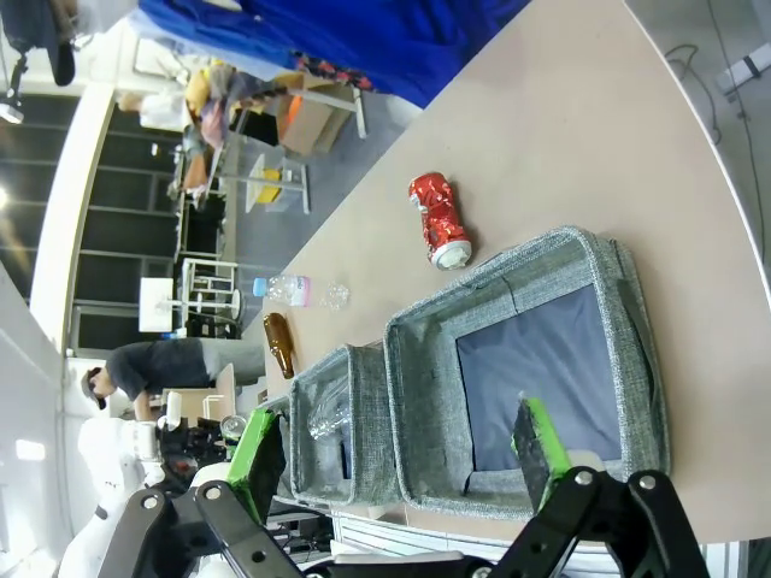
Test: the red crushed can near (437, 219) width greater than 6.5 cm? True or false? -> False
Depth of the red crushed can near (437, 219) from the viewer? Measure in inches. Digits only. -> 20.5
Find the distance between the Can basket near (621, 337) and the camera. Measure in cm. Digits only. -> 28.4
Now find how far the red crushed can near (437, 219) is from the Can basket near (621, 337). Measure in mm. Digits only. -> 289
